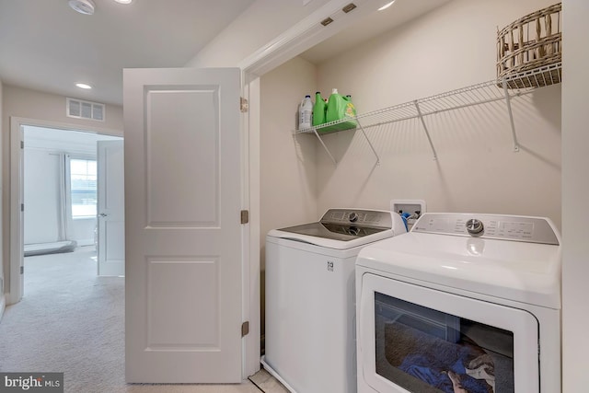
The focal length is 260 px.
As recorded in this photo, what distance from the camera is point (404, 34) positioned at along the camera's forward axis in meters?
1.79

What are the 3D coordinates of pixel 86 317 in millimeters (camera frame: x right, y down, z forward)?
(-2005, 1159, 2543)

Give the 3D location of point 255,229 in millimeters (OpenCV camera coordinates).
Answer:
(-258, 219, 1744)

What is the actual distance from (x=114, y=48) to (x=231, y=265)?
78.9 inches

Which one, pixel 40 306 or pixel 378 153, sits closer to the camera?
pixel 378 153

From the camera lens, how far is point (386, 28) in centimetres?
184

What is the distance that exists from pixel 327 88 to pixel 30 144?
6456 millimetres

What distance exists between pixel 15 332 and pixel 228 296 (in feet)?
7.00

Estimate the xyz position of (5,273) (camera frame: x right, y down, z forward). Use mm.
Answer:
(-3069, 822, 2812)

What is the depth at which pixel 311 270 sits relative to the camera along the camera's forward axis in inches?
54.5

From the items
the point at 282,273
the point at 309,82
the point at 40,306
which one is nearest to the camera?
the point at 282,273

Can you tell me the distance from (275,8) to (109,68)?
6.32 ft

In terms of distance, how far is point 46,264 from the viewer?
14.5 ft

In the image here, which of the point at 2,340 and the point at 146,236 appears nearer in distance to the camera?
the point at 146,236

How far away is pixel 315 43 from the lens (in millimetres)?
1383

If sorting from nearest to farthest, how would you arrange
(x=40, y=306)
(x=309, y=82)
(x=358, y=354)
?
(x=358, y=354), (x=309, y=82), (x=40, y=306)

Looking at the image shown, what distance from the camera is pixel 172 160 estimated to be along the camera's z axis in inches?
63.5

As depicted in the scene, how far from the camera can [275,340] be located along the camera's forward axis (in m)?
1.65

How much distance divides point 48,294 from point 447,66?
14.9 feet

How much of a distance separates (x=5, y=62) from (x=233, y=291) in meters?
2.89

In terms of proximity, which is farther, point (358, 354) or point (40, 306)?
point (40, 306)

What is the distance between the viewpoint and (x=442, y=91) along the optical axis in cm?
163

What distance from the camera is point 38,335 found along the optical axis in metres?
2.21
